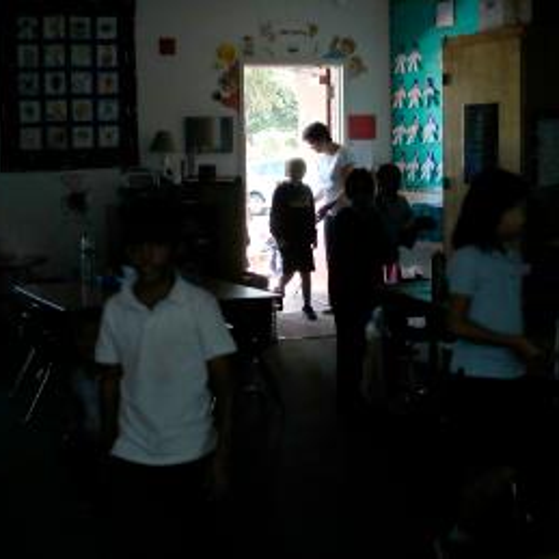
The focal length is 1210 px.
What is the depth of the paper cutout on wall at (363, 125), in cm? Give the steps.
Edge pixels: (347, 127), (377, 127)
True span: about 29.2 cm
Span in the image = 377 - 347 = 30 px
Depth = focal length * true span / span in the image = 1210 * 29.2 / 30 = 1177.7 cm
